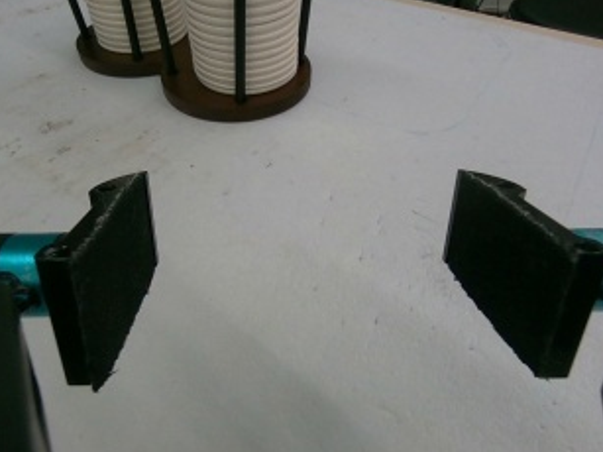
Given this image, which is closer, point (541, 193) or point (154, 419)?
point (154, 419)

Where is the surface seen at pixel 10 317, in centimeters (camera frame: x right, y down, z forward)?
(-4.3, 1.4, 6.0)

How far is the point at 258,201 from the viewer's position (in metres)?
0.224

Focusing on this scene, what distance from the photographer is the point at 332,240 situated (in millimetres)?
208

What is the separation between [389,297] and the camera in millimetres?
187

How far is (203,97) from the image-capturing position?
274 millimetres

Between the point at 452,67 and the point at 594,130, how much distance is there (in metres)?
0.105

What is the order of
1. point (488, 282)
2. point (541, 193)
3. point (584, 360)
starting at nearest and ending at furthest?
point (488, 282), point (584, 360), point (541, 193)

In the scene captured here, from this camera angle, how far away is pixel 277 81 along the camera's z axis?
0.279 m

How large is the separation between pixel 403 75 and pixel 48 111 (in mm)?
255

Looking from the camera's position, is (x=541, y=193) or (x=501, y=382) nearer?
(x=501, y=382)

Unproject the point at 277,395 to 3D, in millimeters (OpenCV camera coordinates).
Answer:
(-9, 62, 155)

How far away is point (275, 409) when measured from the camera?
0.497 ft

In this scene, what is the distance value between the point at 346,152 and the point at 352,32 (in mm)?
171

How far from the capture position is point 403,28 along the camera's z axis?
38.0cm

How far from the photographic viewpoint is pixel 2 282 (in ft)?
0.223

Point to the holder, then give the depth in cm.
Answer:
(195,83), 28.5 cm

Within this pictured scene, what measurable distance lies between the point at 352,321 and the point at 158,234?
0.101m
